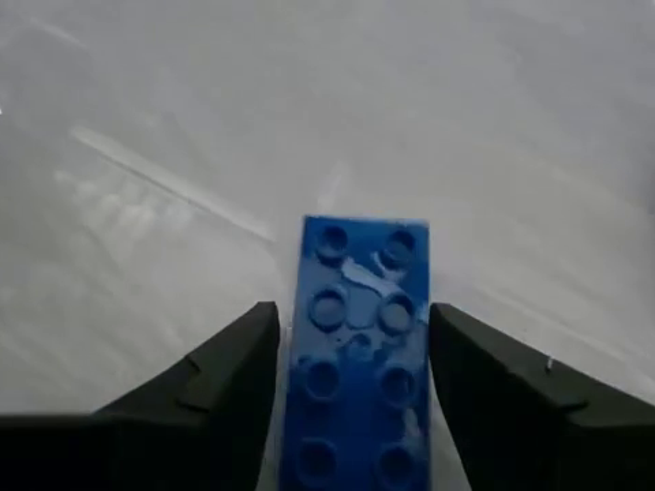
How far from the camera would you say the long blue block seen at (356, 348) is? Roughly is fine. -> 4 inches
